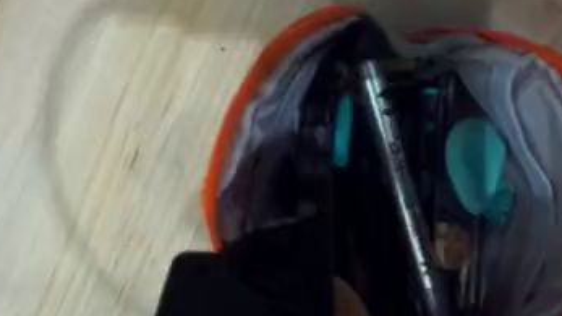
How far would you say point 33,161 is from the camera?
0.941ft

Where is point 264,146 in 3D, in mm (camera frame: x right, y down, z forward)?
(-6, -4, 242)

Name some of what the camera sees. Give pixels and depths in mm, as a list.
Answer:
- dark pen [400, 204]: 236 mm

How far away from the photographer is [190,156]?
282mm

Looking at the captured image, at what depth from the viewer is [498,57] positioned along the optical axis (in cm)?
21.8

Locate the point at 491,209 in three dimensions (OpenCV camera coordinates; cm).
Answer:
(8.8, 2.1, 23.7)

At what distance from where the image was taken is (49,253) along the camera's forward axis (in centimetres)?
29.2

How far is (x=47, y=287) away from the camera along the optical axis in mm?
294

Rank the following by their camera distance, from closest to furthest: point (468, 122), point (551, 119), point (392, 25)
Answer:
point (551, 119)
point (468, 122)
point (392, 25)

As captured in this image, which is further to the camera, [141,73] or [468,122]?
[141,73]

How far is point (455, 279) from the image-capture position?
24.4 cm

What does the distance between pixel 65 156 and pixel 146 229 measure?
0.164ft

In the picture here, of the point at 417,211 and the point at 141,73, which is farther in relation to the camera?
the point at 141,73

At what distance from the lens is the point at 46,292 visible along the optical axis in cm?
29.5

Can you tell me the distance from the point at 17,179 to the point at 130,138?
5.7cm

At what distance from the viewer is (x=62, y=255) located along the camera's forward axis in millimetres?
292

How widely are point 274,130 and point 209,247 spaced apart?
7.7 cm
